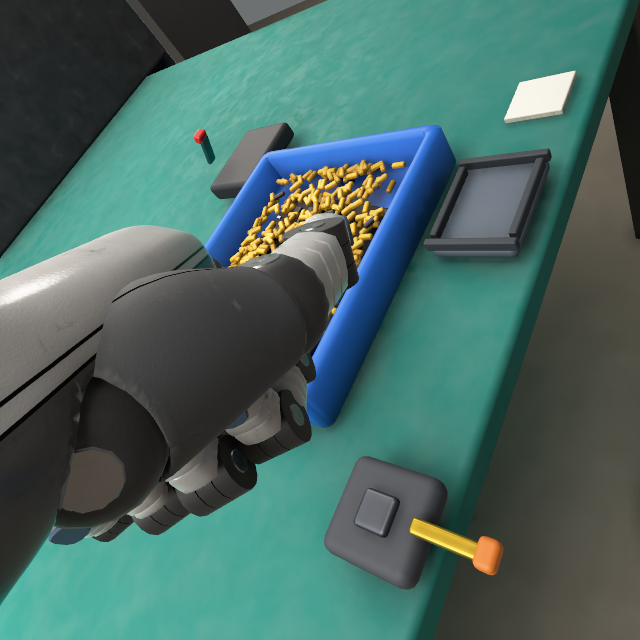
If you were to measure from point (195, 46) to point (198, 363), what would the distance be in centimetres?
265.5

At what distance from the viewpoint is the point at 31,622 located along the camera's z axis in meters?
0.573

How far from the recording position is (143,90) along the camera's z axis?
162.8cm

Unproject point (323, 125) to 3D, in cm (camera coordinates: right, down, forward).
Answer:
(0.6, -32.0, 85.8)

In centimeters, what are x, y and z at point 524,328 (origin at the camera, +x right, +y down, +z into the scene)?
(18.4, 0.8, 46.7)

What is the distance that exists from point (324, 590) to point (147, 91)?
5.199ft

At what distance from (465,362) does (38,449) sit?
42.0 centimetres

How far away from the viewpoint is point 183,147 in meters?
1.152

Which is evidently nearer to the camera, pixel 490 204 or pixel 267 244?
pixel 490 204

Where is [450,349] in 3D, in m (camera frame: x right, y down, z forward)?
(0.120, 0.027, 0.479)

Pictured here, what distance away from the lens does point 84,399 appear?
95 mm

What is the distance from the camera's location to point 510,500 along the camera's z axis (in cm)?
107.3

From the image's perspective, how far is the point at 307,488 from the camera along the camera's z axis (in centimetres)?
47.8

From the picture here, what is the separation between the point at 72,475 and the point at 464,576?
1.115m

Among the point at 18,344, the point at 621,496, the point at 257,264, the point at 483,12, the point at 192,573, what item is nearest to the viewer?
the point at 18,344

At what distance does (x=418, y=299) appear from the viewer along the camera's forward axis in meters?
0.534

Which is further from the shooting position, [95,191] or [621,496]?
[95,191]

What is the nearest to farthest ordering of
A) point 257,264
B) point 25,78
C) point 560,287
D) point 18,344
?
point 18,344 → point 257,264 → point 560,287 → point 25,78

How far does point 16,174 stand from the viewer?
143.8 cm

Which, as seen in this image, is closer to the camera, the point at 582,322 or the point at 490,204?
the point at 490,204

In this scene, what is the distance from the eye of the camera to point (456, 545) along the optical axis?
33.4cm

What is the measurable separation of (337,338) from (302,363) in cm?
27.8

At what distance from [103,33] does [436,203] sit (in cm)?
146.4
